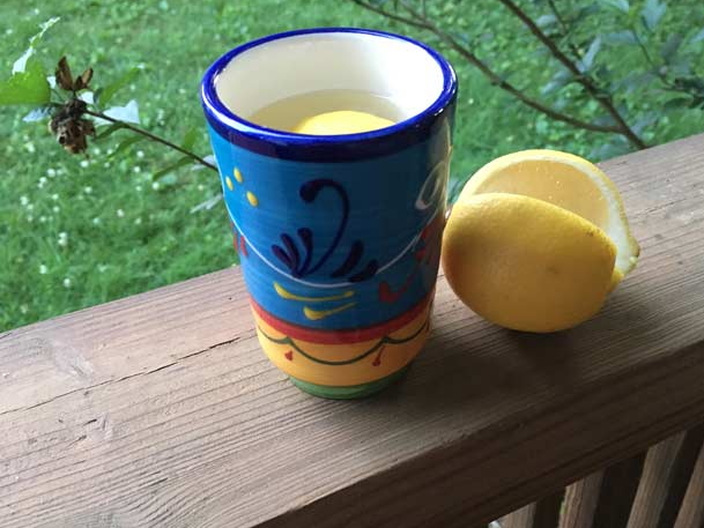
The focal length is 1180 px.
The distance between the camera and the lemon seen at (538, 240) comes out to 437 millimetres.
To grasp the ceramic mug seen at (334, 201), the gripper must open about 74 millimetres.
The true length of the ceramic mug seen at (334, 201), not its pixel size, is 124 millimetres.
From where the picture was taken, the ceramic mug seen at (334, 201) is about 376 millimetres away.
